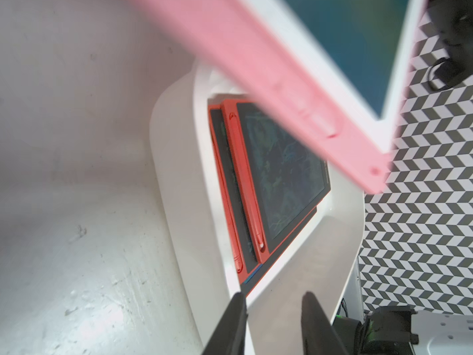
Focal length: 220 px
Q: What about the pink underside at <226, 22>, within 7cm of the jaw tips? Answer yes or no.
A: no
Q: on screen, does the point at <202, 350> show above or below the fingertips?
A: below
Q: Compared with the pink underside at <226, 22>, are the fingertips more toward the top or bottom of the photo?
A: bottom
